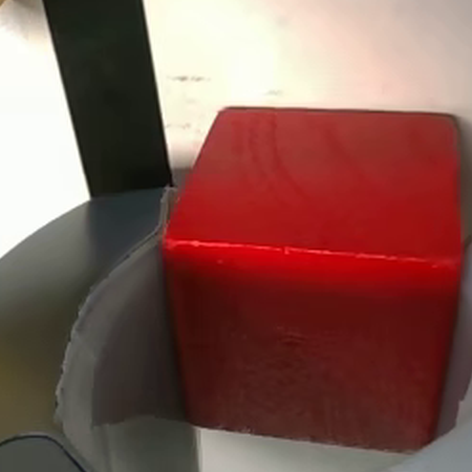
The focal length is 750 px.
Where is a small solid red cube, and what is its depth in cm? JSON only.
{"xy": [314, 232], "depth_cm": 10.1}
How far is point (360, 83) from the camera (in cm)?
12.5
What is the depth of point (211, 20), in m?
0.124
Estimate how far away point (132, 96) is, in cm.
13.7
